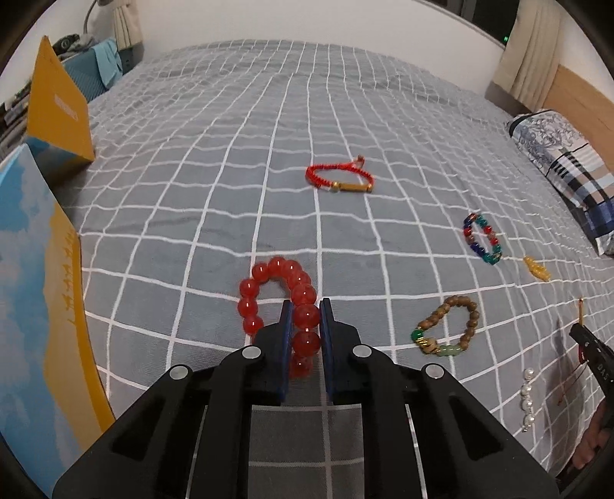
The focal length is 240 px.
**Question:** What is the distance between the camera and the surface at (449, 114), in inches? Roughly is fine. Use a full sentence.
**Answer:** The surface at (449, 114) appears at a camera distance of 22in.

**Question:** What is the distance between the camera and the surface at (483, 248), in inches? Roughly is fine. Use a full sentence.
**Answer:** The surface at (483, 248) appears at a camera distance of 8in.

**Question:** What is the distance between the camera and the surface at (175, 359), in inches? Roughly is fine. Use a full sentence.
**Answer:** The surface at (175, 359) appears at a camera distance of 5in.

